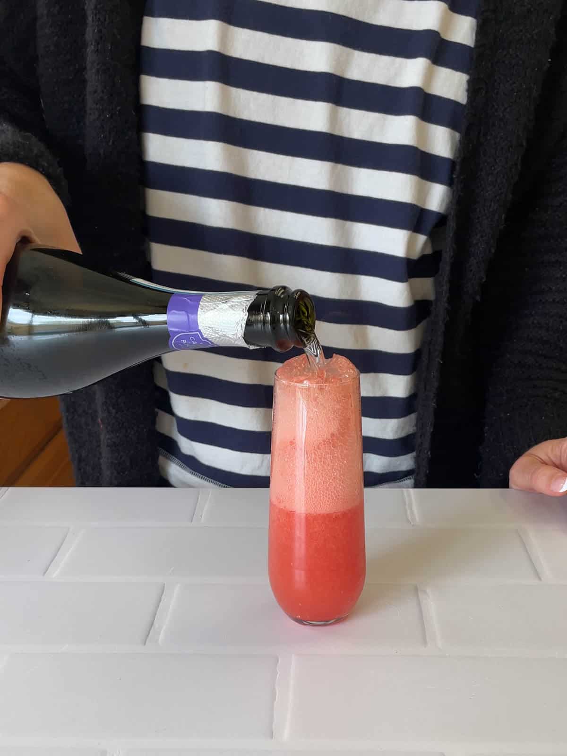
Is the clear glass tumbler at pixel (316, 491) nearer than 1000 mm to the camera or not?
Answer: Yep
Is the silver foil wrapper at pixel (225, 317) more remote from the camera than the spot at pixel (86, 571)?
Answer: Nope
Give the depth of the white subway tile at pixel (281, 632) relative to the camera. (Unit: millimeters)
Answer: 577
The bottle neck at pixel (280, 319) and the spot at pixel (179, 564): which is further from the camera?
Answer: spot at pixel (179, 564)
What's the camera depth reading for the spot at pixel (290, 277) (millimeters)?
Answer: 777
